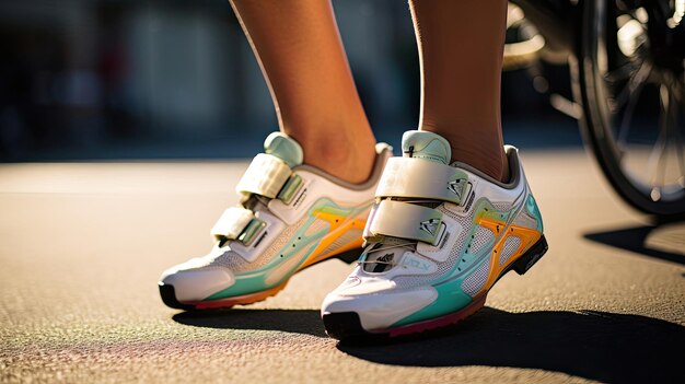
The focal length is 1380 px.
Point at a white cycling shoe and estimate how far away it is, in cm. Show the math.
Pixel: (275, 231)
Endpoints: (170, 305), (389, 148)
Size in the image = √((389 − 170)² + (305 − 148)²) = 269 px
Actual size ≈ 28.7 cm
Distance = focal length × actual size / size in the image = 1380 × 28.7 / 269 = 147.2 cm
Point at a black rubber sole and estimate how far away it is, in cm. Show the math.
Pixel: (362, 336)
Endpoints: (332, 336), (546, 251)
Size in the image = √((546 − 332)² + (336 − 251)²) = 230 px
Actual size ≈ 21.0 cm
Distance = focal length × actual size / size in the image = 1380 × 21.0 / 230 = 126.0 cm
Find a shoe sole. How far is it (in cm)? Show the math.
Pixel: (360, 334)
Endpoints: (336, 338), (546, 251)
Size in the image = √((546 − 336)² + (338 − 251)²) = 227 px
Actual size ≈ 20.7 cm
Distance = focal length × actual size / size in the image = 1380 × 20.7 / 227 = 125.8 cm
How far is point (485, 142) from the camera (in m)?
1.365
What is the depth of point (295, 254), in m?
1.480
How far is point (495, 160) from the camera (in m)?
1.378
